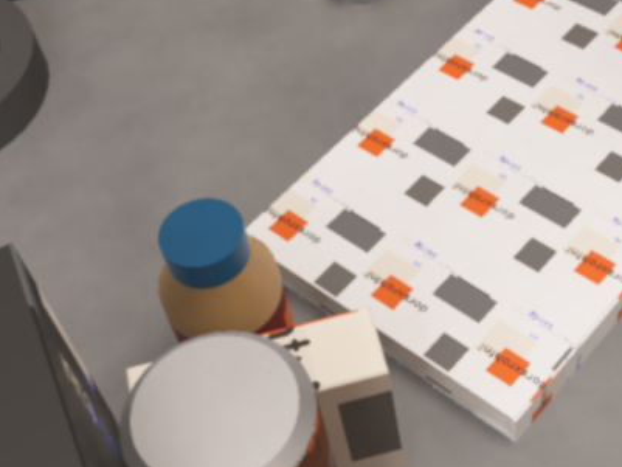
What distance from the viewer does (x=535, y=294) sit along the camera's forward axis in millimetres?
445

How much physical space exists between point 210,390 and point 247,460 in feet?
0.08

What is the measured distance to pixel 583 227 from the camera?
46.2 cm

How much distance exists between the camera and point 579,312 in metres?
0.44

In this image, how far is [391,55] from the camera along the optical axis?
565 mm

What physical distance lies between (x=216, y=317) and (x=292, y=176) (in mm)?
139

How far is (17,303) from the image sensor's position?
29.5cm

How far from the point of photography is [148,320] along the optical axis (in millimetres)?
487

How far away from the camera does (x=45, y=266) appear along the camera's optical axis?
20.23 inches

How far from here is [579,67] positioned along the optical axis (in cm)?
51.7

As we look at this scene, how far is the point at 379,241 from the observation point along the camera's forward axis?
47.3 cm

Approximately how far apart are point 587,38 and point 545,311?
6.09 inches

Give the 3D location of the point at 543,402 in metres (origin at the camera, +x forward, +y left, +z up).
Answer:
(0.429, -0.089, -0.064)

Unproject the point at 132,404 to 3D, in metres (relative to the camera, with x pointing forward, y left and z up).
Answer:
(0.304, 0.047, -0.045)

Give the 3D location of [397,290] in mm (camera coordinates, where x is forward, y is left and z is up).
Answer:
(456, -35, -23)

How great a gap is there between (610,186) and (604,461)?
0.392 ft
